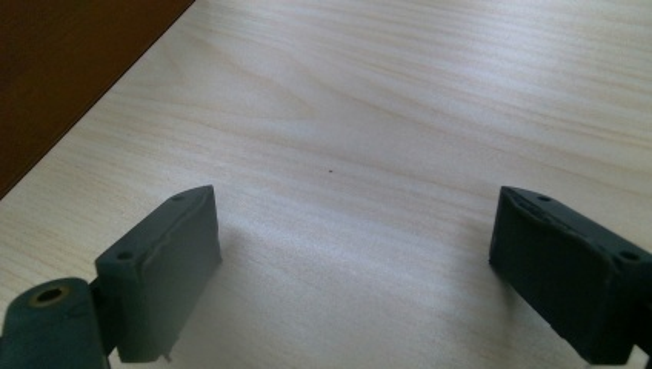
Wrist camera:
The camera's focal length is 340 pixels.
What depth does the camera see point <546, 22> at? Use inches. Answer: 6.4 inches
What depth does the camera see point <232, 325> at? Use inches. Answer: 4.1 inches
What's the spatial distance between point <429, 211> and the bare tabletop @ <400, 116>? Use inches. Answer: 1.7 inches
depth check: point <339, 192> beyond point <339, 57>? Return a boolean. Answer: false
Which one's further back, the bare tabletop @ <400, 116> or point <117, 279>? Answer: the bare tabletop @ <400, 116>
